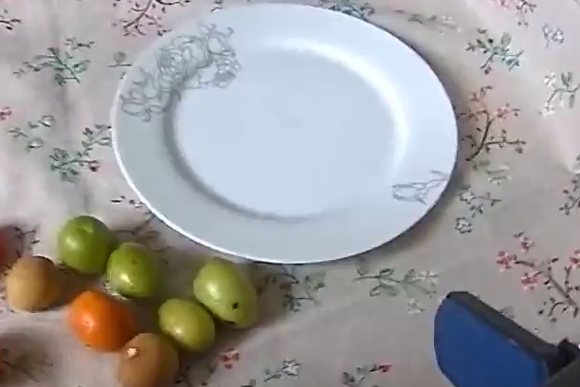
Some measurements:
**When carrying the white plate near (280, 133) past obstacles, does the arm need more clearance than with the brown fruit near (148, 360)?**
yes

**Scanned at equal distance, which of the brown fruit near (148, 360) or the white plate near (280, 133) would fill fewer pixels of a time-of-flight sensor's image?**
the brown fruit

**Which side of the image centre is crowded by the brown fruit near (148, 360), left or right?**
left

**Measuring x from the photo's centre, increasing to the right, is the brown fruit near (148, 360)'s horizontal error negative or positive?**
negative

